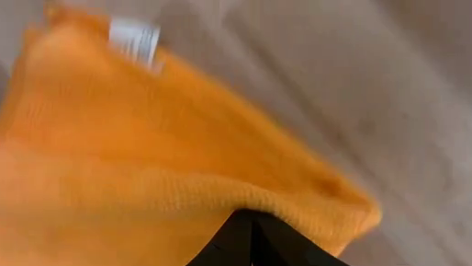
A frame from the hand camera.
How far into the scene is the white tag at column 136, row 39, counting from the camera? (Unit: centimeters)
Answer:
12.5 cm
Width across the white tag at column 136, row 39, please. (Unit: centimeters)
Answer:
2.1 cm
